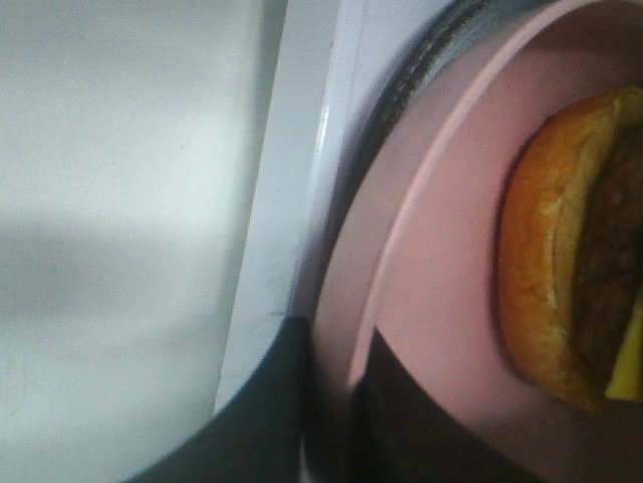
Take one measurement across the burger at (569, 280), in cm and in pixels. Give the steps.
Real size ≈ 8.6 cm
Edge pixels: (569, 107), (569, 403)
Size in pixels = 403 - 107 = 296 px
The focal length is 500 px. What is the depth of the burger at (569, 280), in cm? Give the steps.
Depth = focal length × real size / size in pixels = 500 × 8.6 / 296 = 14.5 cm
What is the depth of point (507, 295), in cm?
15.2
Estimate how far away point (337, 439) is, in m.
0.088
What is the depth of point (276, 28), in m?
0.168
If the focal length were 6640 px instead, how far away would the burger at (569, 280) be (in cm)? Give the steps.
Depth = focal length × real size / size in pixels = 6640 × 8.6 / 296 = 192.9 cm
